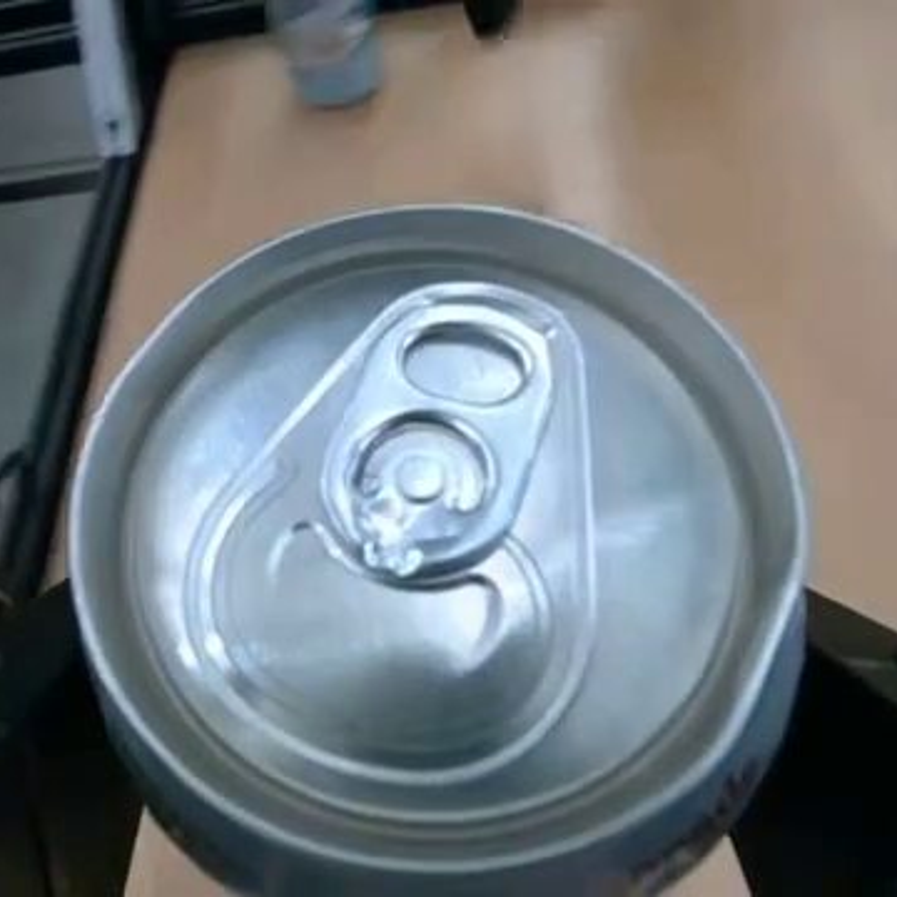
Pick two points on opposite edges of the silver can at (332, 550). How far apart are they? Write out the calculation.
True size ≈ 6.7 cm
Edges: (71, 550), (806, 550)
Apparent size = 806 - 71 = 735 px
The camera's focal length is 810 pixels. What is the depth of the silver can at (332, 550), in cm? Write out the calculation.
Depth = focal length · true size / apparent size = 810 · 6.7 / 735 = 7.4 cm
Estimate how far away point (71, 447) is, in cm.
39.1
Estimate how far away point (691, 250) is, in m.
0.38
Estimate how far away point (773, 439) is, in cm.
7.7
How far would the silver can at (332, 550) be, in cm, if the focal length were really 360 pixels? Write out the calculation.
Depth = focal length · true size / apparent size = 360 · 6.7 / 735 = 3.3 cm
